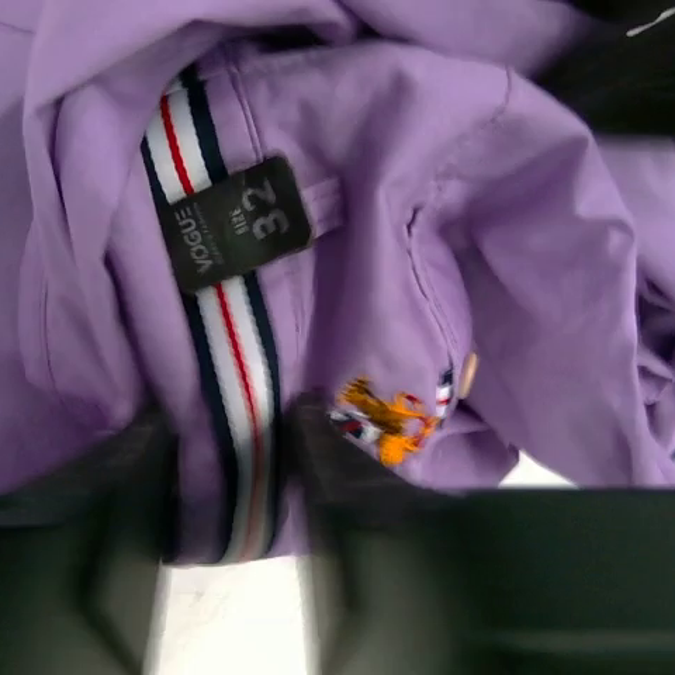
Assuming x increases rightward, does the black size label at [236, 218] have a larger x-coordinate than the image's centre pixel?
no

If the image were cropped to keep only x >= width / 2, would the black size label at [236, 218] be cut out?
yes

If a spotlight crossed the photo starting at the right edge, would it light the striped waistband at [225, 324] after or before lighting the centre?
after

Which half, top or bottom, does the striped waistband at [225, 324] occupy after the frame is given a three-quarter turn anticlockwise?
top

